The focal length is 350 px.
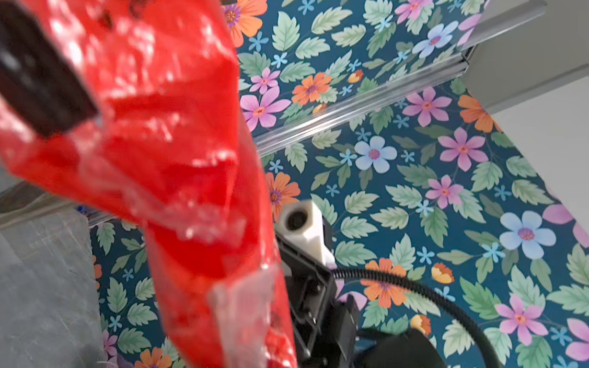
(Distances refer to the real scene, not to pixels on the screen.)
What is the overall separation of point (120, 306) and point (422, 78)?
33.37 inches

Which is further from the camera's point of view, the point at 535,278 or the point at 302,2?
the point at 535,278

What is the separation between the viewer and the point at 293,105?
795mm

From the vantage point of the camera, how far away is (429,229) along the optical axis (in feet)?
2.57

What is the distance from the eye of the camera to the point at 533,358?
2.280 ft

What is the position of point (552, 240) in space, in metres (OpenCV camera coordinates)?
(0.458, 0.100, 0.771)

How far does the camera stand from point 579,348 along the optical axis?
0.70 meters

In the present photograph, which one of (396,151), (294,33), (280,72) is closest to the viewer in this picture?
(294,33)

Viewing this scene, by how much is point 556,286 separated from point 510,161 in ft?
0.77

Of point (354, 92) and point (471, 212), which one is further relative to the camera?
point (354, 92)

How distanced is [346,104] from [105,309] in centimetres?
71.4

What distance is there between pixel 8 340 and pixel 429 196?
792mm

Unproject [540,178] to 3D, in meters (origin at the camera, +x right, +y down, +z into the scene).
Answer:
(0.466, -0.008, 0.820)

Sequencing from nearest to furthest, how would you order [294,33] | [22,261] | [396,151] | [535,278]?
[22,261] → [294,33] → [535,278] → [396,151]

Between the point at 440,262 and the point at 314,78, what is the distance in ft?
1.38

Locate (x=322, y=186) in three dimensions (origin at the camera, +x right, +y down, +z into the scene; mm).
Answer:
(51, 7, 825)

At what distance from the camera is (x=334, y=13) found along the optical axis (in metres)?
0.62

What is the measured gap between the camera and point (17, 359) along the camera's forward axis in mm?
400

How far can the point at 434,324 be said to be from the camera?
0.71 metres

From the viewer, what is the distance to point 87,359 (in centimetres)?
55.8

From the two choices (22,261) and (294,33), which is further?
(294,33)

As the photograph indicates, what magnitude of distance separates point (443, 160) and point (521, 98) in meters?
0.26

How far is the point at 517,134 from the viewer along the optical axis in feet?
2.98
